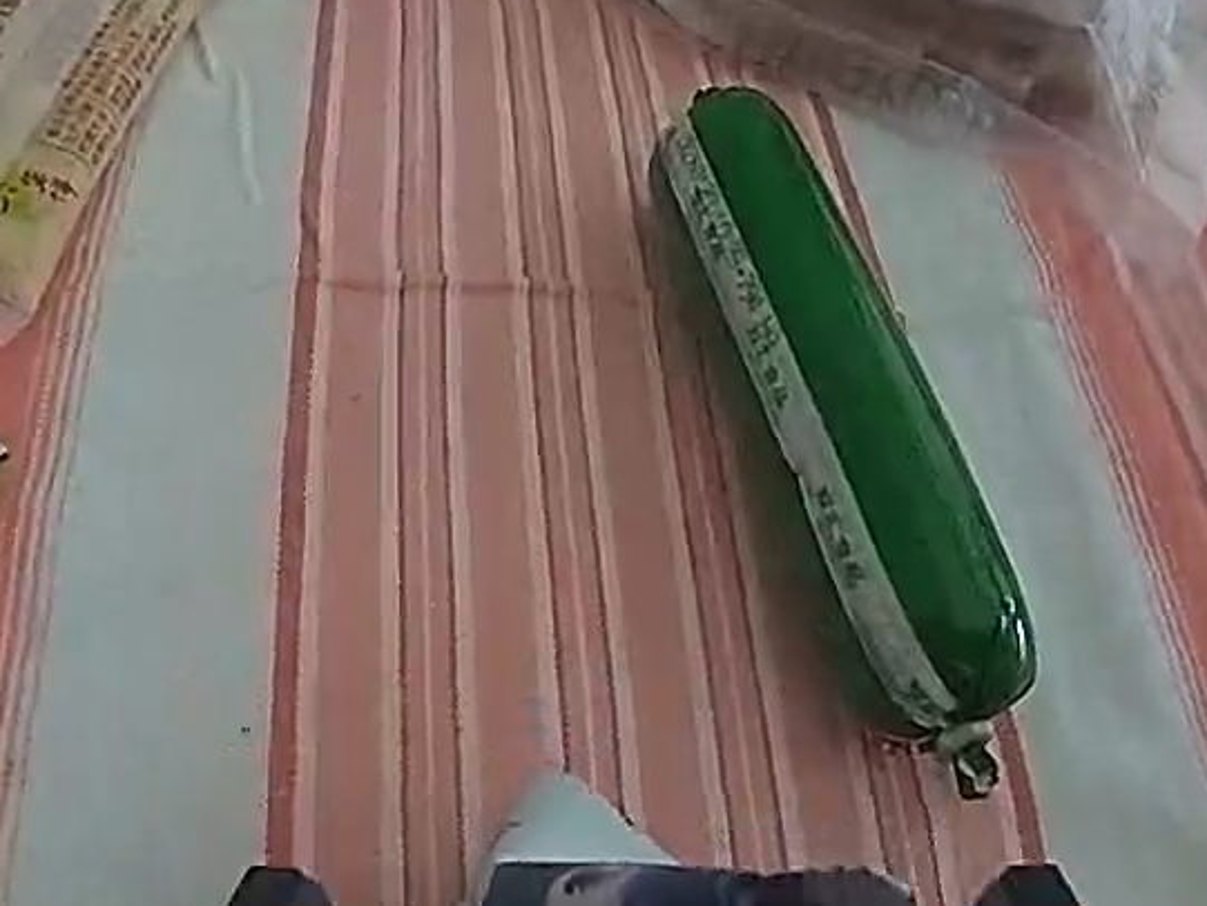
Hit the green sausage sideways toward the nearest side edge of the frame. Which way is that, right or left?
right

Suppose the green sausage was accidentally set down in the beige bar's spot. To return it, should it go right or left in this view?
right

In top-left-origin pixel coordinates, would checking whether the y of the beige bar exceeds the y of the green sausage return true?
no

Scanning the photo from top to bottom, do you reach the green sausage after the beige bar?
yes

